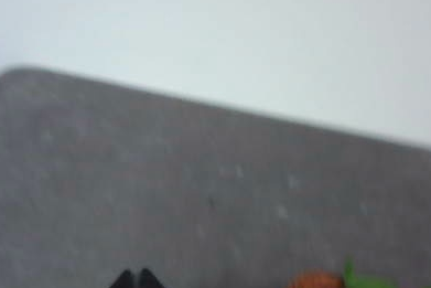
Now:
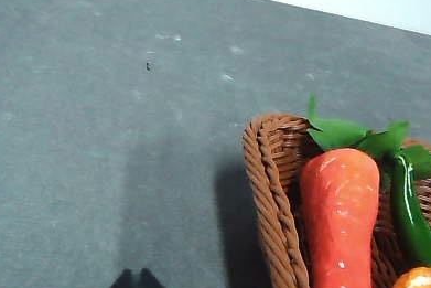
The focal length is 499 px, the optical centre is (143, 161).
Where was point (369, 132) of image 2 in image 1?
out of view
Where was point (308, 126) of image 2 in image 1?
[344, 285]
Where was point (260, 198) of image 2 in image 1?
out of view
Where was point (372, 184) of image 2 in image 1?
out of view
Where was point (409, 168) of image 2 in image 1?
out of view
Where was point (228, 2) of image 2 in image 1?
[289, 131]
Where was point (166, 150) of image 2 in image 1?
out of view
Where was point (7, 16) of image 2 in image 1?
[95, 155]
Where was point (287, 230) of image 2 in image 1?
out of view
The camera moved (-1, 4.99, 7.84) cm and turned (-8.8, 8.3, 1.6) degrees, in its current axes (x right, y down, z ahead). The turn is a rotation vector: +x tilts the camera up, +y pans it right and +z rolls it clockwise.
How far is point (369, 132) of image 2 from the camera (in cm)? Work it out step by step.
Match in image 1: out of view, so can't triangulate
Depth by eye ≈ 31.1 cm
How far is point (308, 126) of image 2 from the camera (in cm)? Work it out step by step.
Match in image 1: (344, 285)
Lens distortion: small
With the camera's turn undone = (344, 285) rotated by (8.8, -8.3, -1.6) degrees = (262, 198)
Shift in y = 198 - 126 = 72 px
Pixels from centre = 198 - 161 = 37 px
Depth = (focal length × move down - pixels from centre × move ahead) / shift = (499 × 4.99 - 37 × 7.84) / 72 = (2490.01 - 290.08) / 72 = 2199.93 / 72 = 30.6 cm
